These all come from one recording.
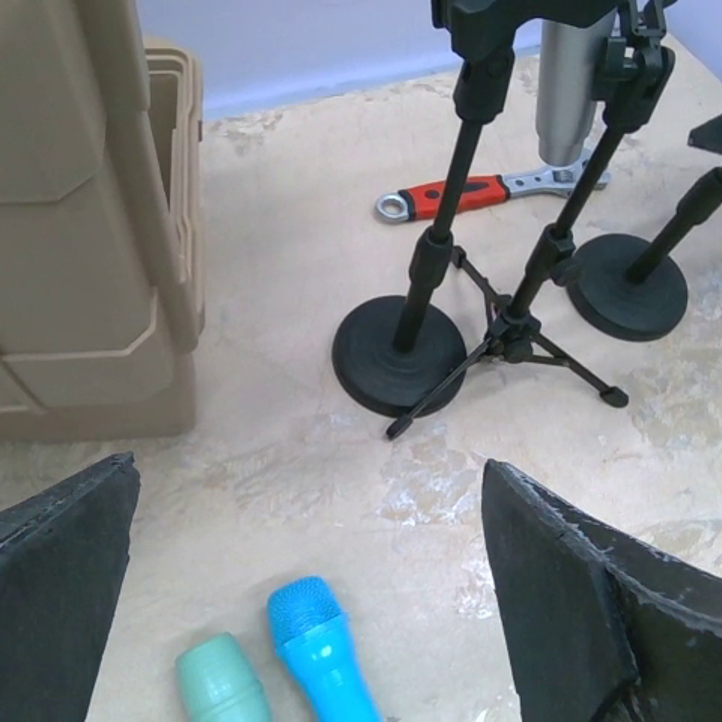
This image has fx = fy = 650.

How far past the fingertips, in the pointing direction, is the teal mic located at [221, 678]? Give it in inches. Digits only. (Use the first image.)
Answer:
1.2
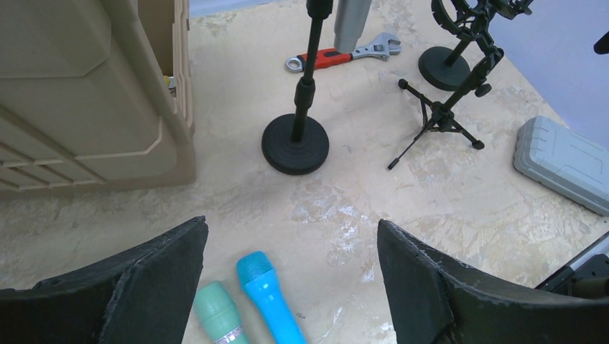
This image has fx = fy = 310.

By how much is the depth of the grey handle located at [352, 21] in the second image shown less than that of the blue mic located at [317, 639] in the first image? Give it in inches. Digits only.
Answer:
3.3
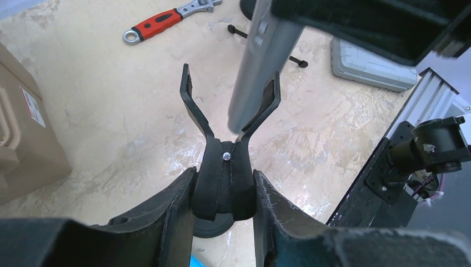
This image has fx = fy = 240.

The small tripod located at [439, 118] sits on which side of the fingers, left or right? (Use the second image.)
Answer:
right
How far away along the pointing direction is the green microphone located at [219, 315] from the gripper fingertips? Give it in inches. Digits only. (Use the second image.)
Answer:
1.3
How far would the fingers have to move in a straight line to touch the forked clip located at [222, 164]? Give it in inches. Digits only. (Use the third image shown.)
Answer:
0.9
